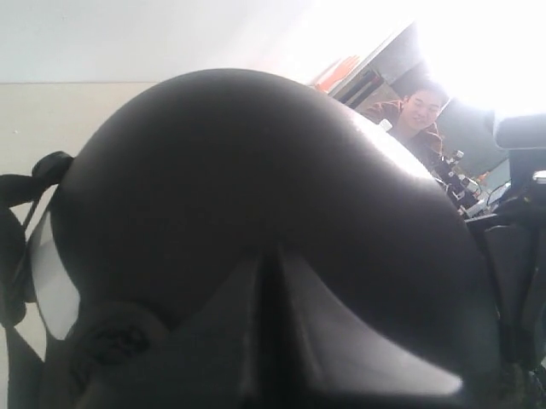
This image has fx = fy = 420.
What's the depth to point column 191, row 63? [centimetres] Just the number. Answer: 96.2
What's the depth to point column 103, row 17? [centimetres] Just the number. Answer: 64.8
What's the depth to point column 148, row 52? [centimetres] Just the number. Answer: 81.2
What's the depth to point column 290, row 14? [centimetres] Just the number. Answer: 108.4
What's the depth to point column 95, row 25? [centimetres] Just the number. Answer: 65.4
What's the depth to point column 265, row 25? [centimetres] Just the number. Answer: 104.3
